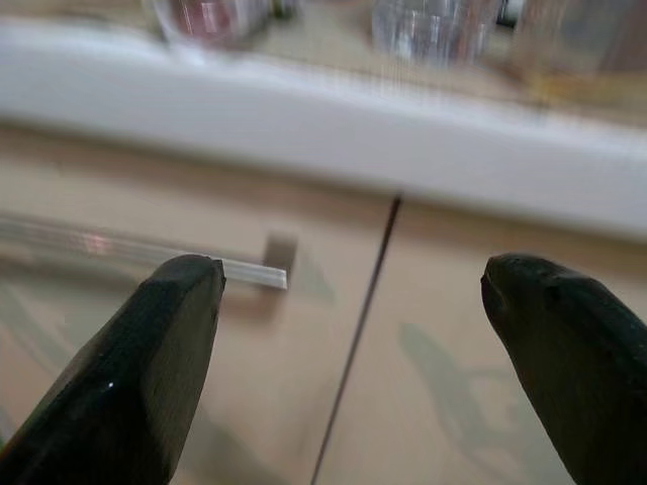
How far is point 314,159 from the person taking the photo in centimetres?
16.1

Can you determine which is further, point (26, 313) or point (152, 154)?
point (26, 313)

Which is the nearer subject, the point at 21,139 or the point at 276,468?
the point at 21,139

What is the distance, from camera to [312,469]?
1.054 ft

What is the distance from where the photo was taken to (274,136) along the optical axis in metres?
0.156

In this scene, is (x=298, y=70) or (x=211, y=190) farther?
(x=211, y=190)

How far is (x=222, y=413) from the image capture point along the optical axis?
29.3 centimetres

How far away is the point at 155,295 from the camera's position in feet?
0.240

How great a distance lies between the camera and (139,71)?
0.486ft

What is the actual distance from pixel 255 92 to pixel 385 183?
0.062m

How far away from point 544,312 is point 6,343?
1.099 feet

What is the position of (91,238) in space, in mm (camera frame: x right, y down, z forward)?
(-111, 2, 195)

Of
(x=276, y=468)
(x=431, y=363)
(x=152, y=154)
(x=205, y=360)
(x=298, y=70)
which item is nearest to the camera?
(x=205, y=360)

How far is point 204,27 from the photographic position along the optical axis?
0.139m

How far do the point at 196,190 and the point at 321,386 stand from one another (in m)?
0.151

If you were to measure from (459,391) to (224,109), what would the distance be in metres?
0.208

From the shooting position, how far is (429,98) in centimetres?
14.3

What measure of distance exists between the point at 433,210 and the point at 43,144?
177mm

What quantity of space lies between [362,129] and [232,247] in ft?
0.300

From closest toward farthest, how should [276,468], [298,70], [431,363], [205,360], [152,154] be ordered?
[205,360], [298,70], [152,154], [431,363], [276,468]

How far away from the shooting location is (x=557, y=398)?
0.076 metres

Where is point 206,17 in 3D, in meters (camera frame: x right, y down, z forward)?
(-0.039, -0.074, 0.138)

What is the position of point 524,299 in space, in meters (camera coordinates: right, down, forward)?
(0.042, 0.013, 0.084)
